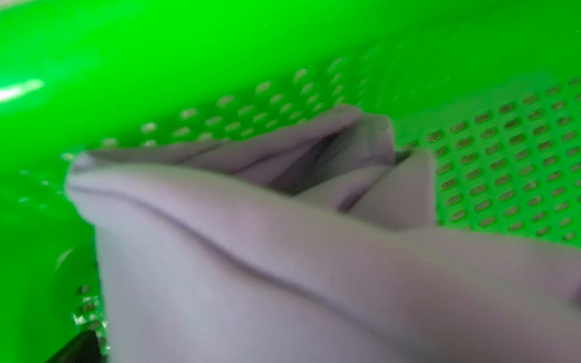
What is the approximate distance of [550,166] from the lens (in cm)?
17.0

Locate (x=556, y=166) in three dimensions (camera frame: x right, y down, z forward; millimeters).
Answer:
(120, -7, 170)

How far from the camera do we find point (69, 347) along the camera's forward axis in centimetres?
8.5

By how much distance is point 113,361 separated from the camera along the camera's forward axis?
0.085 m

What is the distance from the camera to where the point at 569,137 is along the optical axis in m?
0.172

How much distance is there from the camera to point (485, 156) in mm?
163

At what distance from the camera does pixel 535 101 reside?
165mm

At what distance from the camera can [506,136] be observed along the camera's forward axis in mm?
164

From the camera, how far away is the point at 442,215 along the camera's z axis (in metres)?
0.162

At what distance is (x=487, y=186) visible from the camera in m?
0.165
